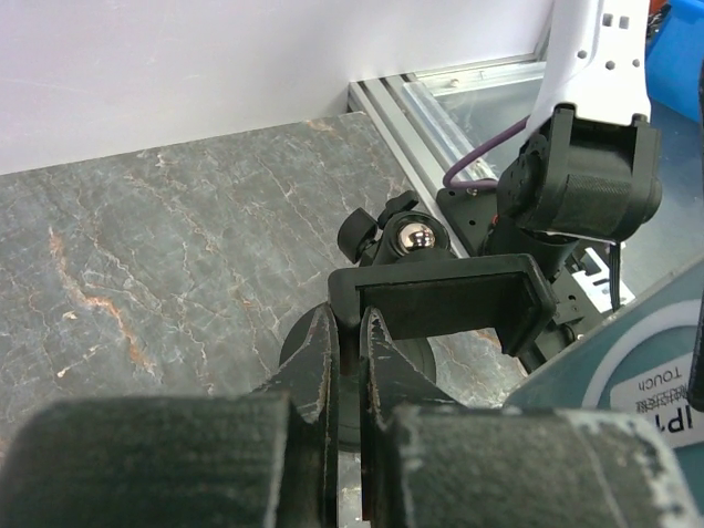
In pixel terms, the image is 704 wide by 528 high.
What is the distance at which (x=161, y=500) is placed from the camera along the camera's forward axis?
30 mm

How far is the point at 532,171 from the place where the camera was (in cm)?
26.8

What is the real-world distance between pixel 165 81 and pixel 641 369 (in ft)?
1.63

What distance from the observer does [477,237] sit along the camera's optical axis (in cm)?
39.6

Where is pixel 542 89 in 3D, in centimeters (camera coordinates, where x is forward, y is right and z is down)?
(29.5, 13.1, -12.0)

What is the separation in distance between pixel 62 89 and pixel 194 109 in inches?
4.92

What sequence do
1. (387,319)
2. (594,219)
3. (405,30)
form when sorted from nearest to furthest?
(387,319) < (594,219) < (405,30)

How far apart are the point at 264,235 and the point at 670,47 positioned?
53.3cm

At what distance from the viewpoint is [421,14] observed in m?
0.51

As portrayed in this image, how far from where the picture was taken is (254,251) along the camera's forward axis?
38.2 cm

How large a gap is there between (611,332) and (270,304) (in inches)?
10.69

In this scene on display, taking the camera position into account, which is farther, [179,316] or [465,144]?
[465,144]

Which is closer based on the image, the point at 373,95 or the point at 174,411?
the point at 174,411

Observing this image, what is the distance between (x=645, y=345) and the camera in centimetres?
10.8

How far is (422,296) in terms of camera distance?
145mm

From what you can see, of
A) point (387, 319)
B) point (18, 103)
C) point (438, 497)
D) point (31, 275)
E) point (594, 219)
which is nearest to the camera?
point (438, 497)

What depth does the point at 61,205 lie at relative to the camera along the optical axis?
1.321ft

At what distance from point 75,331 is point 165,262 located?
84 millimetres

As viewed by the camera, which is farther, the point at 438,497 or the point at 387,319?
the point at 387,319

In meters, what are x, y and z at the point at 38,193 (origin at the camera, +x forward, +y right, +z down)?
(0.409, -0.296, -0.067)

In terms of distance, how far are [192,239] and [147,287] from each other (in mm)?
57

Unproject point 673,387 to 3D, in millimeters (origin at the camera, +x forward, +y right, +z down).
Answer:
(97, 73, 28)

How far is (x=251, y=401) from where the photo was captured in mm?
35
